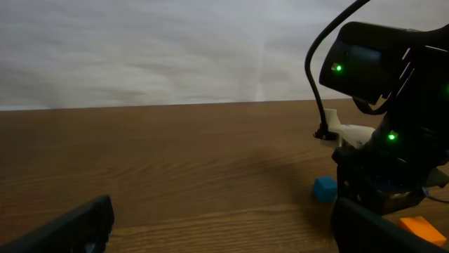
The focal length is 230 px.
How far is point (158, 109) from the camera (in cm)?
60.5
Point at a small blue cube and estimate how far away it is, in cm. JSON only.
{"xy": [325, 188], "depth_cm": 33.5}
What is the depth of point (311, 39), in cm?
62.9
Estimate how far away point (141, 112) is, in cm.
59.2
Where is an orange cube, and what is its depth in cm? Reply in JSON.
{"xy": [415, 224], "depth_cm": 23.3}
